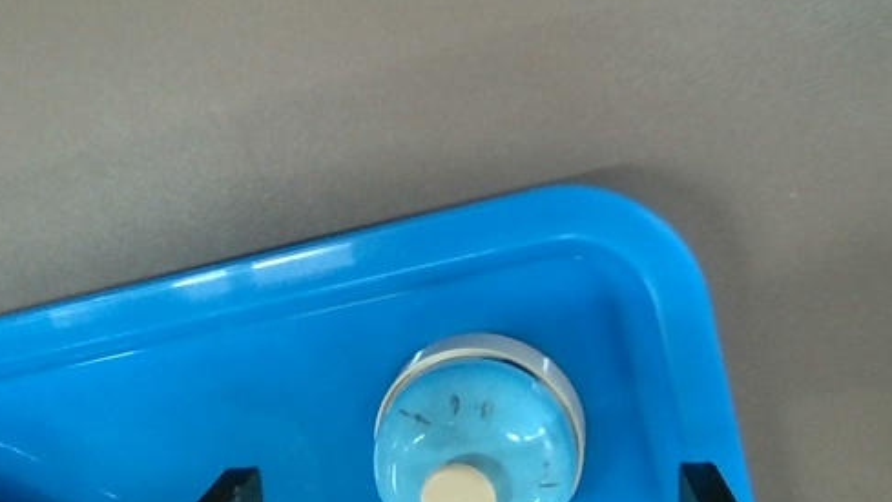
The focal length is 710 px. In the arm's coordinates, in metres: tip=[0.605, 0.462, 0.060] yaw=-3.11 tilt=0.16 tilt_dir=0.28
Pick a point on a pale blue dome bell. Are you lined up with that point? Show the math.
Pale blue dome bell: pixel (482, 422)
Spot straight below the gripper: (488, 433)
Error right in the picture ~ -0.002 m
Error up in the picture ~ 0.002 m
Picture right, in the arm's axes = (cos(yaw), sin(yaw)) = (cos(-3.11), sin(-3.11)) = (-1.000, -0.032)
Picture up, in the arm's axes = (-sin(yaw), cos(yaw)) = (0.032, -1.000)
Move = error right * picture right + error up * picture up = -0.002 * (-1.000, -0.032) + 0.002 * (0.032, -1.000) = (0.002, -0.002) m
New position = tip + move = (0.605, 0.462) + (0.002, -0.002) = (0.607, 0.460) m
Length of the move = sqrt(0.002**2 + (-0.002)**2) = 0.003 m
Lined up (within 0.02 m)? 0.003 < 0.02, so yes
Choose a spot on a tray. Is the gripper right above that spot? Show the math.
Tray: pixel (97, 409)
Spot straight below the gripper: (488, 433)
Error right in the picture ~ -0.144 m
Error up in the picture ~ -0.015 m (as if seen from straight overhead; perspective puts the point's pixel above the landing spot)
Picture right, in the arm's axes = (cos(yaw), sin(yaw)) = (cos(-3.11), sin(-3.11)) = (-1.000, -0.032)
Picture up, in the arm's axes = (-sin(yaw), cos(yaw)) = (0.032, -1.000)
Move = error right * picture right + error up * picture up = -0.144 * (-1.000, -0.032) + (-0.015) * (0.032, -1.000) = (0.144, 0.020) m
New position = tip + move = (0.605, 0.462) + (0.144, 0.020) = (0.749, 0.482) m
Length of the move = sqrt(0.144**2 + 0.020**2) = 0.145 m
Lined up (within 0.02 m)? 0.145 >= 0.02, so no
